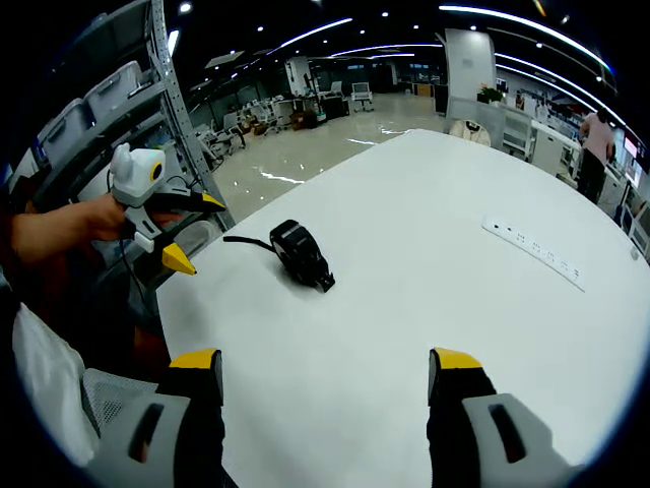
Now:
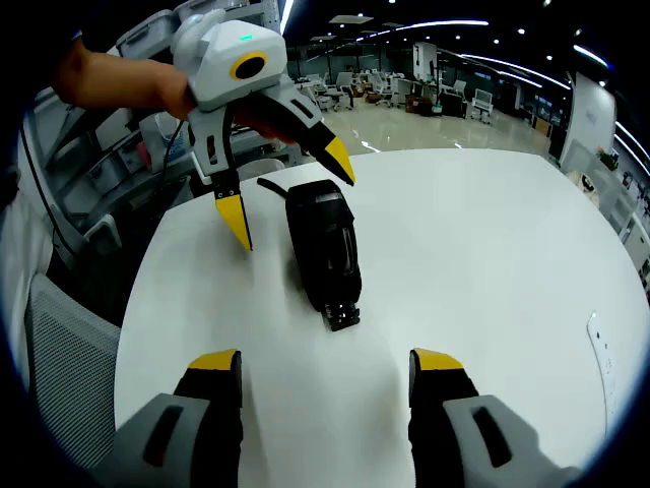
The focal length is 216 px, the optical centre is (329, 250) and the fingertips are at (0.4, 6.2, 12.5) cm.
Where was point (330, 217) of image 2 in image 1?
[300, 236]
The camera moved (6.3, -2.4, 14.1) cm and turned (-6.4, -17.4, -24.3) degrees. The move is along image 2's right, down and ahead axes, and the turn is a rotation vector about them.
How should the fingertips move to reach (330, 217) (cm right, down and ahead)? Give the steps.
Same point in image 1: (300, 236)
Lens distortion: small
Without the rotation = (300, 236) rotated by (6.4, 17.4, 24.3) degrees = (378, 215)
Disparity in x = 378 - 330 = 48 px
Pixels from centre = 378 - 329 = 49 px
Depth = (focal length × move right - pixels from centre × move ahead) / disparity = (216 × 6.3 - 49 × 14.1) / 48 = (1360.8 - 690.9) / 48 = 669.9 / 48 = 14.0 cm
Right of the camera = (x - centre x) × depth / focal length = (330 - 329) × 14.0 / 216 = 0.1 cm
Down from the camera = (y - centre y) × depth / focal length = (217 - 250) × 14.0 / 216 = -2.1 cm
Offset = (right, down, depth) - fingertips = (0.1, -2.1, 14.0) - (0.4, 6.2, 12.5) = (-0.3, -8.3, 1.5) cm
If I closed now, would that point be between the fingertips? no
